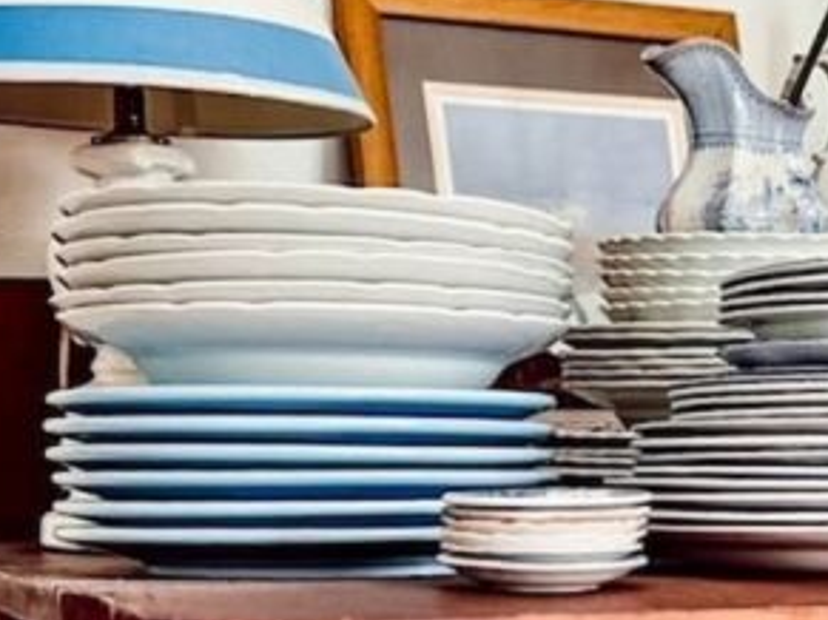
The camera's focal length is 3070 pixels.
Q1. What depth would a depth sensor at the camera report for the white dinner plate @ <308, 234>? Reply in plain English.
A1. Roughly 5.0 feet from the viewpoint.

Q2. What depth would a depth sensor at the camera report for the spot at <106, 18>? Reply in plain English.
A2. Roughly 5.2 feet from the viewpoint.

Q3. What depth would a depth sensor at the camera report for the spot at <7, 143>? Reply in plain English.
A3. Roughly 5.9 feet from the viewpoint.

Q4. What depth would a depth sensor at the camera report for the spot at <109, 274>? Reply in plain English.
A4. Roughly 5.1 feet from the viewpoint.

